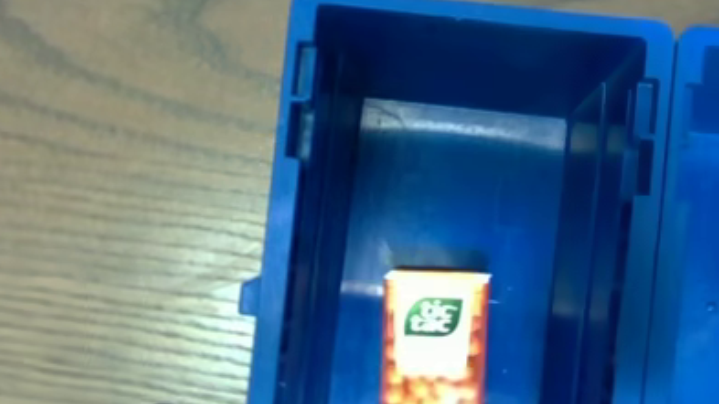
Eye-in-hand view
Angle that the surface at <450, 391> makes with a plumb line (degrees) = 80
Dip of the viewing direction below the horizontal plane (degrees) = 81
